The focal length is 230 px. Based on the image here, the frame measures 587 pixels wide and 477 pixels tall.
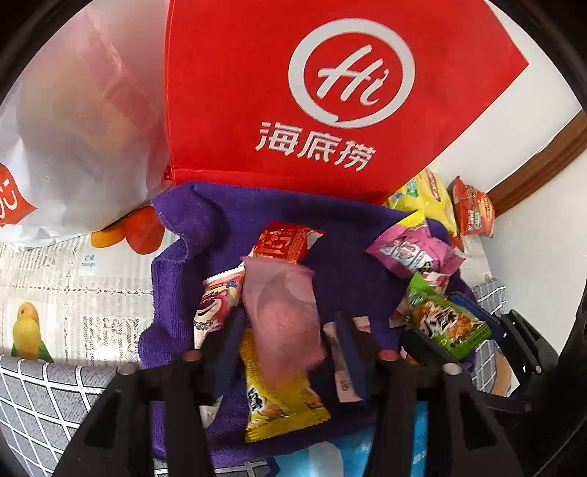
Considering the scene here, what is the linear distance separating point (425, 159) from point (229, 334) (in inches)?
8.37

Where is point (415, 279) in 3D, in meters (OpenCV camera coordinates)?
(0.123, 0.024, 0.193)

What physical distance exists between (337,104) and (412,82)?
57 millimetres

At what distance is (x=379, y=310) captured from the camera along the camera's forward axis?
0.708 feet

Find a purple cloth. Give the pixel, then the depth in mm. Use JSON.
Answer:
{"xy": [345, 235], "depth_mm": 235}

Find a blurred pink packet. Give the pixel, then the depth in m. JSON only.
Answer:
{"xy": [283, 312], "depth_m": 0.143}

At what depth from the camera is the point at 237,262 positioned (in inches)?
7.50

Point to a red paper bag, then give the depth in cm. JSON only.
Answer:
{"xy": [330, 95], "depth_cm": 11.7}

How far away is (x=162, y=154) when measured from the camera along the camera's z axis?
0.175 metres

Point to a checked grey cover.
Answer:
(40, 396)

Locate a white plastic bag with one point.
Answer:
(73,121)

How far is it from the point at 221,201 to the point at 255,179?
0.035 meters

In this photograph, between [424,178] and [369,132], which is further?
[424,178]

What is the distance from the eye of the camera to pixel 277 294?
0.150 meters

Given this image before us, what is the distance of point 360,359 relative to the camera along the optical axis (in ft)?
0.247

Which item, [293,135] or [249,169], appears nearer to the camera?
[293,135]

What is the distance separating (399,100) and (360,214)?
0.131 meters

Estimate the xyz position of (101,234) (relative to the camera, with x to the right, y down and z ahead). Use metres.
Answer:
(-0.178, -0.019, 0.160)

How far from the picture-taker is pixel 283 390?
109 mm

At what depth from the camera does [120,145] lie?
11.7 cm

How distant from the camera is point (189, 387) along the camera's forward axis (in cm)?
6.0

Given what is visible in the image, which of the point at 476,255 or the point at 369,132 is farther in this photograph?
the point at 476,255

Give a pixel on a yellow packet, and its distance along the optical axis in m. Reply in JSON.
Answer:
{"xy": [283, 400], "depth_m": 0.105}
